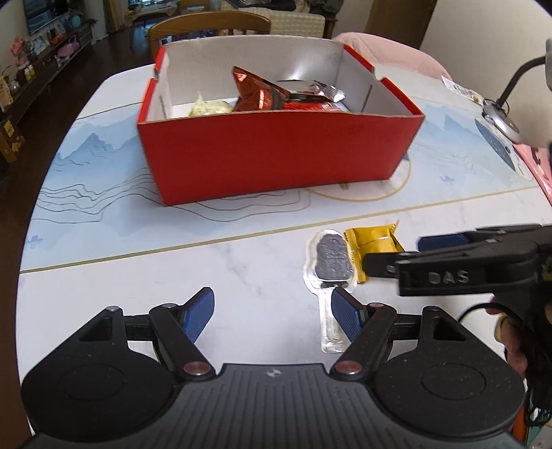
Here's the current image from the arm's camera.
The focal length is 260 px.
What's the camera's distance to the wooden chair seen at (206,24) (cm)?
68.8
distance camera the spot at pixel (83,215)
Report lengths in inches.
9.4
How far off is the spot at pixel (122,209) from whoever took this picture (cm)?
24.8
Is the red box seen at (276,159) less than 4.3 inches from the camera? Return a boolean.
False
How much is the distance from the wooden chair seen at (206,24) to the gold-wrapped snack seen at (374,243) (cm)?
93.8
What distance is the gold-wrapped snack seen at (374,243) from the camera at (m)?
0.234
